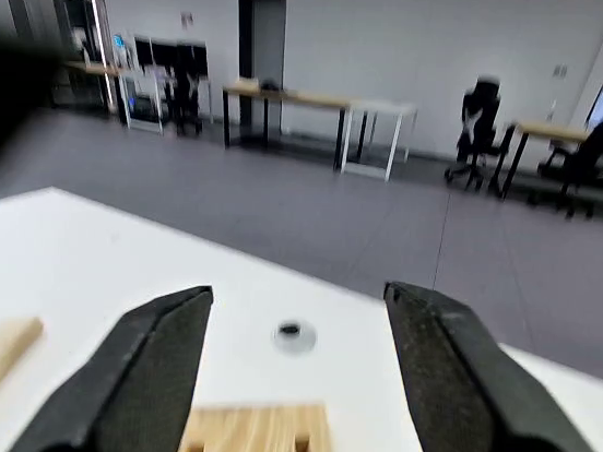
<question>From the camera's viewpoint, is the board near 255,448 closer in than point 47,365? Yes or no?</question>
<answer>yes</answer>
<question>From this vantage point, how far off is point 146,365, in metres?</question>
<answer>about 0.063 metres</answer>
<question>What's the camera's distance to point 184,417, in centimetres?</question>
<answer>about 7.9 centimetres</answer>
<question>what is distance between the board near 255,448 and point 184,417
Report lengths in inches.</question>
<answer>about 7.1 inches</answer>
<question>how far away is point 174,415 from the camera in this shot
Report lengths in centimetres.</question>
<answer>about 7.2 centimetres</answer>
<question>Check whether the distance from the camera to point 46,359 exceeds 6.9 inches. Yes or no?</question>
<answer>yes</answer>
